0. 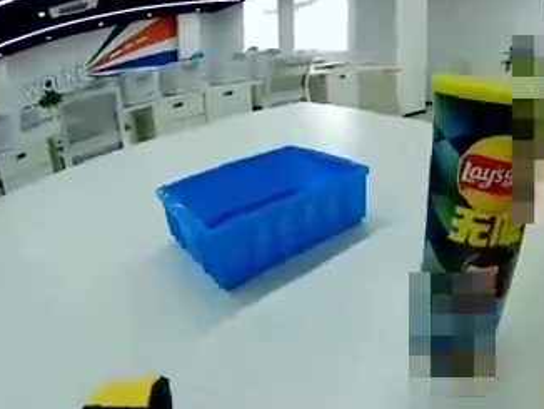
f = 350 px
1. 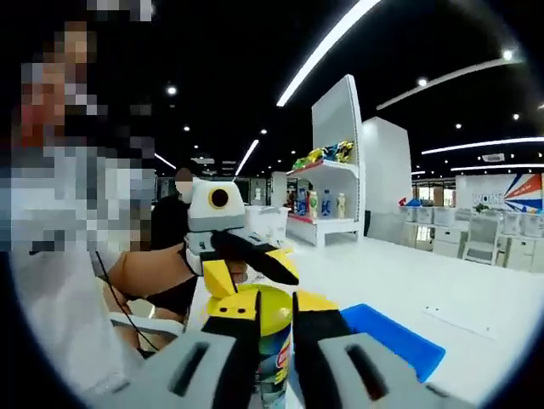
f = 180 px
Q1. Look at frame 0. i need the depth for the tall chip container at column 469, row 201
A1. The depth is 16 cm.

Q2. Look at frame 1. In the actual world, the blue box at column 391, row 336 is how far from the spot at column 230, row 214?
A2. About 35 cm apart.

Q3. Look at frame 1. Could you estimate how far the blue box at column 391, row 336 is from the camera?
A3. Roughly 21 cm from the viewpoint.

